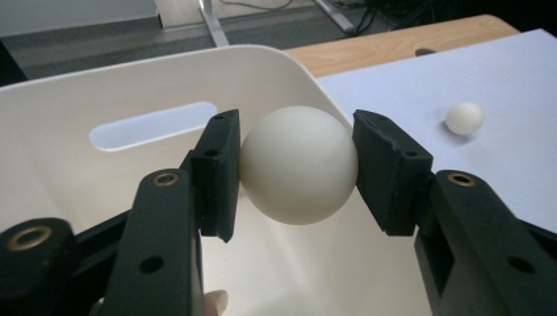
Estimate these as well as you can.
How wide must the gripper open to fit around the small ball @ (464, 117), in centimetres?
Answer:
3.9 cm
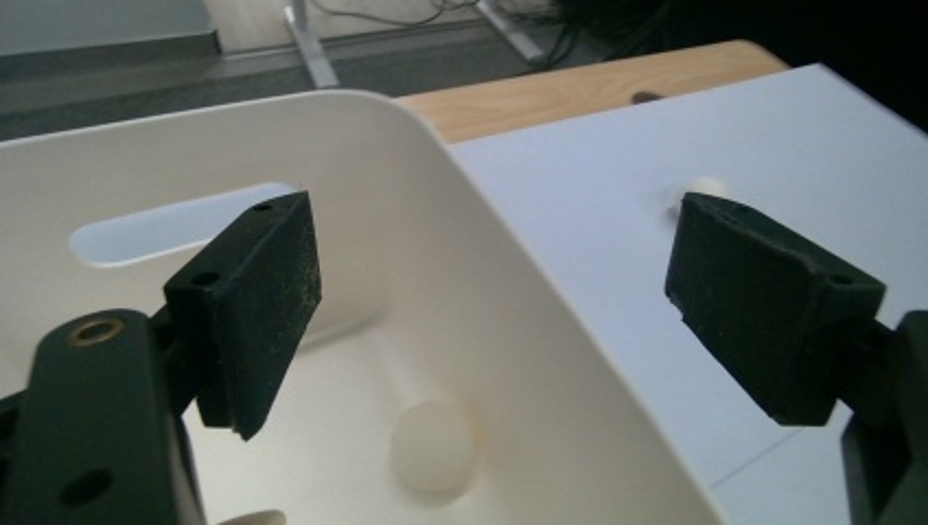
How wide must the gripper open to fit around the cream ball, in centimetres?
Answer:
4.4 cm
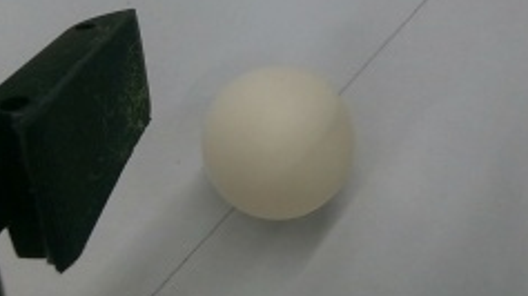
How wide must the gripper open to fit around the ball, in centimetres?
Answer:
3.7 cm
